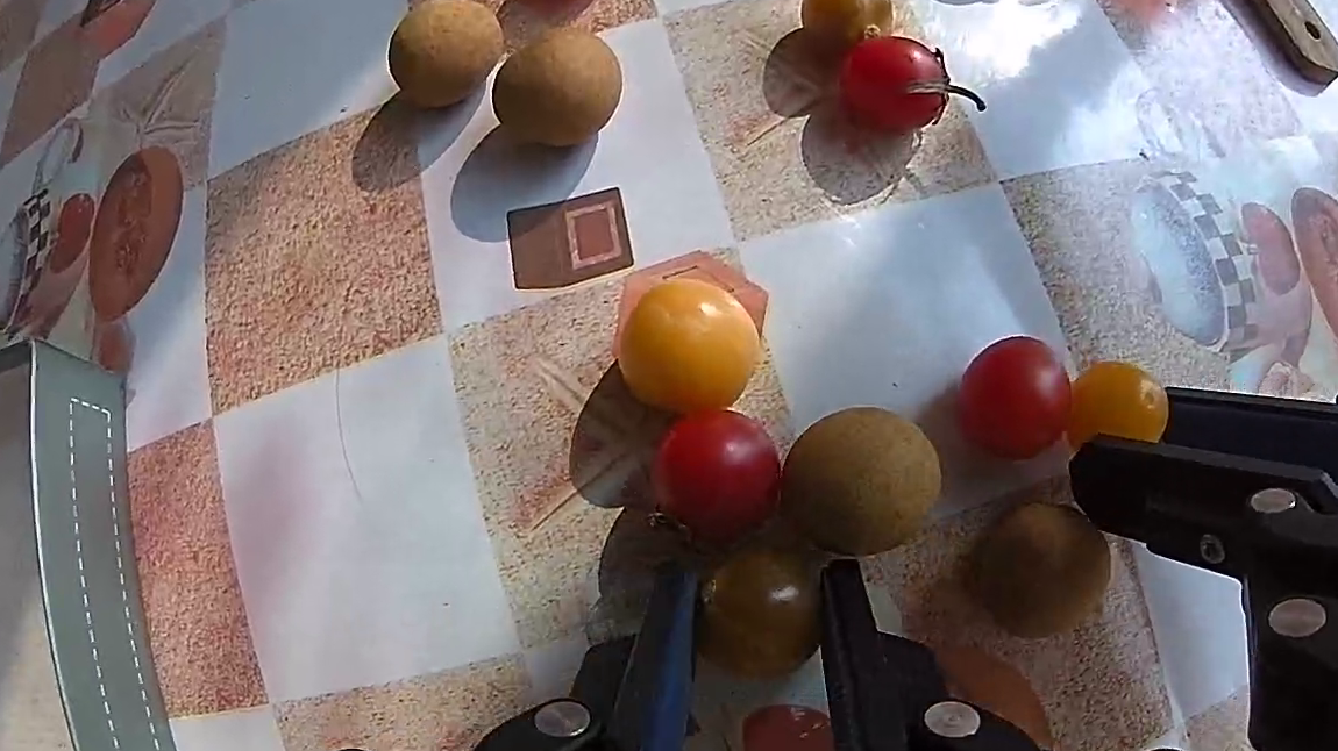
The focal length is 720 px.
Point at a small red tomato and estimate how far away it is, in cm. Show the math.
Position in the image: (1015, 387)
Edges: (1014, 336), (1014, 458)
Apparent span = 458 - 336 = 122 px
Actual span ≈ 2.3 cm
Distance from the camera = focal length * actual span / apparent span = 720 * 2.3 / 122 = 13.6 cm
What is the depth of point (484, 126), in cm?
14.9
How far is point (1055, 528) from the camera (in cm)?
12.1
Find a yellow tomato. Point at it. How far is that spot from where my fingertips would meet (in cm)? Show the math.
Where the fingertips would meet: at (758, 585), depth ≈ 13.1 cm
Yellow tomato: at (691, 341), depth ≈ 12.1 cm
Forward = object depth - fingertip depth = 12.1 - 13.1 = -1.0 cm
Right of the fingertips ≈ -1.1 cm
Down from the fingertips ≈ -4.4 cm
Distance = sqrt(forward^2 + right^2 + down^2) = sqrt((-1.0)^2 + (-1.1)^2 + (-4.4)^2) = 4.6 cm
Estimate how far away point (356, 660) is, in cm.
12.3
